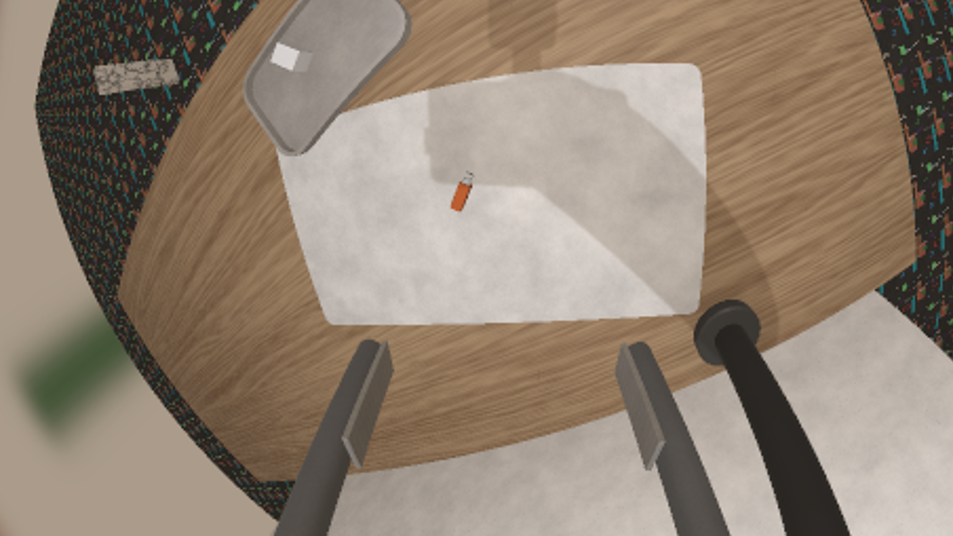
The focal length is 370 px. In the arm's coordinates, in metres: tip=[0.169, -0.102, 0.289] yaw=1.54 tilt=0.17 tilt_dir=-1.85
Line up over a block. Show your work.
Block: pixel (292, 58)
Where the gripper would land: (554, 180)
Gap right in the image ≈ -0.301 m
Gap up in the image ≈ 0.159 m
Image right, in the arm's axes = (cos(yaw), sin(yaw)) = (cos(1.54), sin(1.54)) = (0.031, 1.000)
Image up, in the arm's axes = (-sin(yaw), cos(yaw)) = (-1.000, 0.031)
Move = gap right × image right + gap up × image up = -0.301 × (0.031, 1.000) + 0.159 × (-1.000, 0.031) = (-0.168, -0.296) m
New position = tip + move = (0.169, -0.102) + (-0.168, -0.296) = (0.001, -0.398) m
Distance to move = √((-0.168)² + (-0.296)²) = 0.340 m
Already lined up (within 0.02 m)? 0.340 ≥ 0.02, so no
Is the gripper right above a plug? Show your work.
Plug: pixel (462, 193)
Where the gripper would land: (554, 180)
Gap right in the image ≈ -0.097 m
Gap up in the image ≈ -0.015 m
Image right, in the arm's axes = (cos(yaw), sin(yaw)) = (cos(1.54), sin(1.54)) = (0.031, 1.000)
Image up, in the arm's axes = (-sin(yaw), cos(yaw)) = (-1.000, 0.031)
Move = gap right × image right + gap up × image up = -0.097 × (0.031, 1.000) + (-0.015) × (-1.000, 0.031) = (0.012, -0.097) m
New position = tip + move = (0.169, -0.102) + (0.012, -0.097) = (0.181, -0.199) m
Distance to move = √(0.012² + (-0.097)²) = 0.098 m
Lined up (within 0.02 m)? 0.098 ≥ 0.02, so no
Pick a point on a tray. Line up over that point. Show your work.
Tray: pixel (340, 62)
Where the gripper would land: (554, 180)
Gap right in the image ≈ -0.248 m
Gap up in the image ≈ 0.145 m
Image right, in the arm's axes = (cos(yaw), sin(yaw)) = (cos(1.54), sin(1.54)) = (0.031, 1.000)
Image up, in the arm's axes = (-sin(yaw), cos(yaw)) = (-1.000, 0.031)
Move = gap right × image right + gap up × image up = -0.248 × (0.031, 1.000) + 0.145 × (-1.000, 0.031) = (-0.153, -0.244) m
New position = tip + move = (0.169, -0.102) + (-0.153, -0.244) = (0.016, -0.346) m
Distance to move = √((-0.153)² + (-0.244)²) = 0.288 m
Already lined up (within 0.02 m)? 0.288 ≥ 0.02, so no
